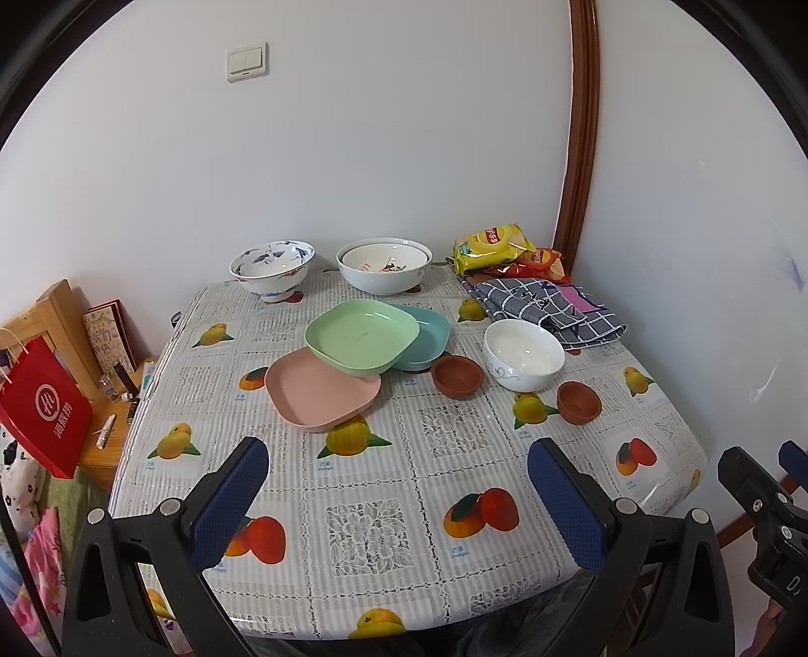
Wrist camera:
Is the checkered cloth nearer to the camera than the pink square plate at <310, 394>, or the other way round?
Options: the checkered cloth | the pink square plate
the pink square plate
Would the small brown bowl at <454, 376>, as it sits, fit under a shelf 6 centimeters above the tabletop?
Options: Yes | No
Yes
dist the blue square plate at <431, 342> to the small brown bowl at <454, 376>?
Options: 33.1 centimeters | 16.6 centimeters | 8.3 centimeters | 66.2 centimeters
8.3 centimeters
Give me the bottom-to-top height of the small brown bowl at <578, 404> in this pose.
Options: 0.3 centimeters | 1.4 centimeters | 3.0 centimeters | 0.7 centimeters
3.0 centimeters
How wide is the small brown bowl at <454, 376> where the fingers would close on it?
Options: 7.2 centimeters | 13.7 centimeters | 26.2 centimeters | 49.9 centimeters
7.2 centimeters
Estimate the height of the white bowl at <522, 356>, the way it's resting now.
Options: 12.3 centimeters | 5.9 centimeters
5.9 centimeters
